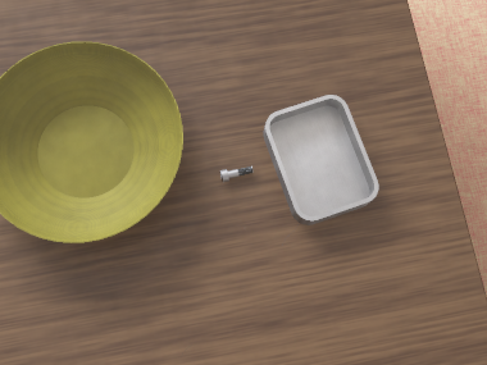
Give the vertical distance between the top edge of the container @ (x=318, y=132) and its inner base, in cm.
2.4cm

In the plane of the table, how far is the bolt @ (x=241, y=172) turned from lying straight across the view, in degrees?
14 deg

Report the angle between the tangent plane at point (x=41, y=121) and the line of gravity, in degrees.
58 deg

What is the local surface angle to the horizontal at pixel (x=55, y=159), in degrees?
0 deg

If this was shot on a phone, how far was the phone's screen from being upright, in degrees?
78 deg

